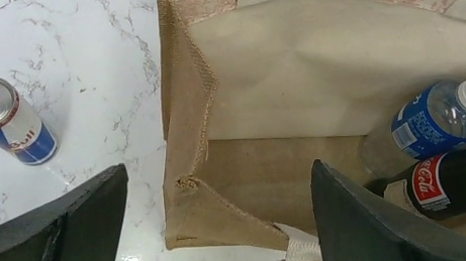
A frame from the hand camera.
The gripper needs to line up with the can seen at [6, 121]; what side-to-side move does that take, in cm?
left 19.6
From the jaws, how far left or right is the cola bottle seen at [454, 184], in cm?
right 20.0
How far does the hand need to go straight ahead to be even with the cola bottle seen at [454, 184], in cm? Number only.
9.3
If the end effector travels 40 centimeters straight along where it's pointed, does it stop short of the can seen at [6, 121]? True or false?
False.
